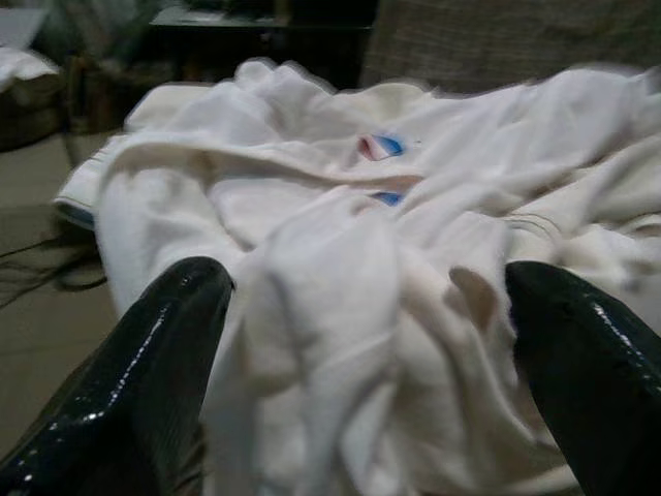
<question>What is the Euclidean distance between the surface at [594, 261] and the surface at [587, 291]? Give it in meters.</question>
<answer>0.047 meters.</answer>
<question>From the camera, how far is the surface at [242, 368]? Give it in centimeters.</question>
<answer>12.7 centimeters.</answer>
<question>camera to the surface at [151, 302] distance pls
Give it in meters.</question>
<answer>0.075 meters.</answer>
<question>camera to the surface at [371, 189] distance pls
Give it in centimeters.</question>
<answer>26.7 centimeters.</answer>
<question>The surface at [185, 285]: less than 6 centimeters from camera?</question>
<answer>No.</answer>
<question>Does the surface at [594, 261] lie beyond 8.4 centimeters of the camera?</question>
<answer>Yes.</answer>
